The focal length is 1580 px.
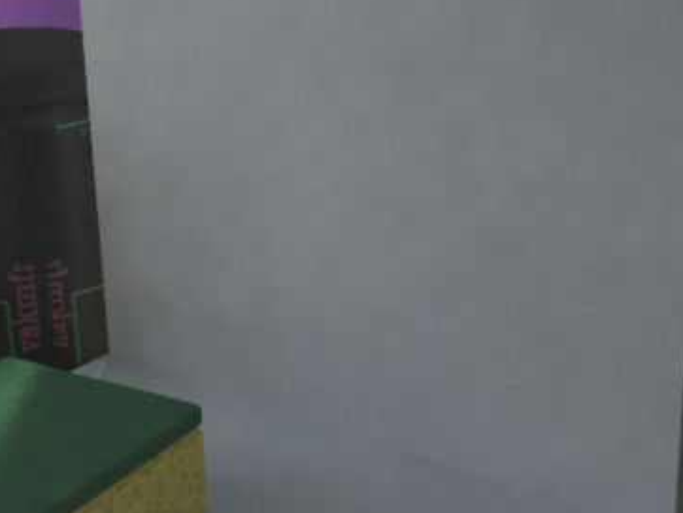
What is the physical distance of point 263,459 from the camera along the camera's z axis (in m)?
0.49

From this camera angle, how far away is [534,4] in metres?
0.42

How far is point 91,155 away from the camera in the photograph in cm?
57.2

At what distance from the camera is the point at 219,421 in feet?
1.71

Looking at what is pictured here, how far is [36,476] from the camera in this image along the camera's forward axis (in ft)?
1.34

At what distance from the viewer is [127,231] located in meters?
0.55

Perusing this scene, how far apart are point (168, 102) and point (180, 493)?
13.9 centimetres

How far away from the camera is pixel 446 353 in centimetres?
47.6

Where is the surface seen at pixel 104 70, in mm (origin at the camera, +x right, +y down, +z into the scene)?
(-80, -62, 533)

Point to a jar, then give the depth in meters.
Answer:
[8, 197], 0.562 meters

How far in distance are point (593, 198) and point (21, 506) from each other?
0.17 metres

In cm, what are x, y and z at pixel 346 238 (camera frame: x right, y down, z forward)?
(0.1, -0.6, 48.8)

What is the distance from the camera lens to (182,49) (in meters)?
0.51
